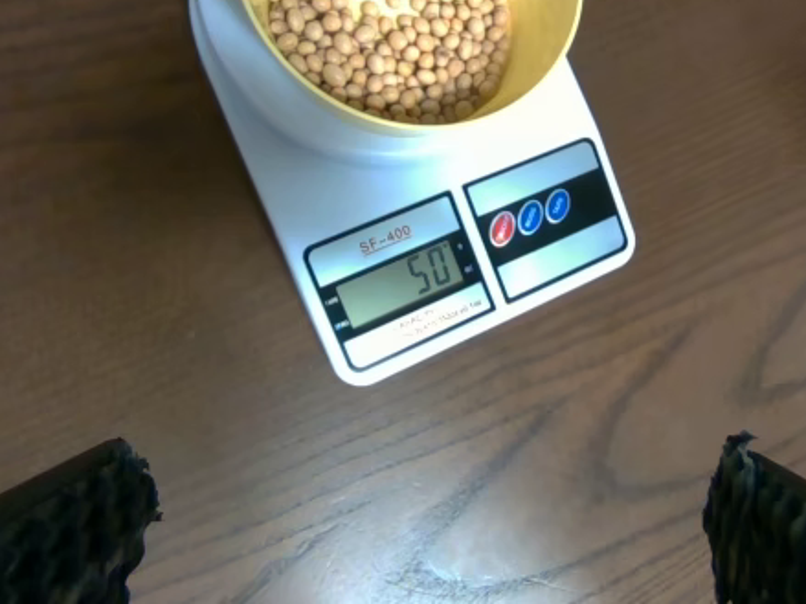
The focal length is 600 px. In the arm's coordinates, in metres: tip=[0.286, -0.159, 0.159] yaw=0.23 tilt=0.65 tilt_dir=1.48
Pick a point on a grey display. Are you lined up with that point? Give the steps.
Grey display: pixel (403, 278)
Where the gripper would land if lowered vertically: (339, 409)
Offset right in the picture: about 0.022 m
Offset up in the picture: about 0.054 m
Picture right, in the arm's axes = (cos(yaw), sin(yaw)) = (cos(0.23), sin(0.23)) = (0.974, 0.228)
Picture up, in the arm's axes = (-sin(yaw), cos(yaw)) = (-0.228, 0.974)
Move = offset right * picture right + offset up * picture up = 0.022 * (0.974, 0.228) + 0.054 * (-0.228, 0.974) = (0.009, 0.058) m
Goal = tip + move = (0.286, -0.159) + (0.009, 0.058) = (0.295, -0.101) m
Length of the move = sqrt(0.009^2 + 0.058^2) = 0.059 m
Lined up (within 0.02 m)? 0.059 >= 0.02, so no
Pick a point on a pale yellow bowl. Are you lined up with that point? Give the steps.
Pale yellow bowl: pixel (553, 26)
Where the gripper would land if lowered vertically: (339, 409)
Offset right in the picture: about 0.065 m
Offset up in the picture: about 0.143 m
Picture right, in the arm's axes = (cos(yaw), sin(yaw)) = (cos(0.23), sin(0.23)) = (0.974, 0.228)
Picture up, in the arm's axes = (-sin(yaw), cos(yaw)) = (-0.228, 0.974)
Move = offset right * picture right + offset up * picture up = 0.065 * (0.974, 0.228) + 0.143 * (-0.228, 0.974) = (0.031, 0.154) m
Goal = tip + move = (0.286, -0.159) + (0.031, 0.154) = (0.317, -0.005) m
Length of the move = sqrt(0.031^2 + 0.154^2) = 0.157 m
Lined up (within 0.02 m)? 0.157 >= 0.02, so no
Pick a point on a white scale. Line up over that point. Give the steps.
White scale: pixel (395, 186)
Where the gripper would land if lowered vertically: (339, 409)
Offset right in the picture: about 0.018 m
Offset up in the picture: about 0.092 m
Picture right, in the arm's axes = (cos(yaw), sin(yaw)) = (cos(0.23), sin(0.23)) = (0.974, 0.228)
Picture up, in the arm's axes = (-sin(yaw), cos(yaw)) = (-0.228, 0.974)
Move = offset right * picture right + offset up * picture up = 0.018 * (0.974, 0.228) + 0.092 * (-0.228, 0.974) = (-0.003, 0.094) m
Goal = tip + move = (0.286, -0.159) + (-0.003, 0.094) = (0.283, -0.065) m
Length of the move = sqrt((-0.003)^2 + 0.094^2) = 0.094 m
Already lined up (within 0.02 m)? 0.094 >= 0.02, so no
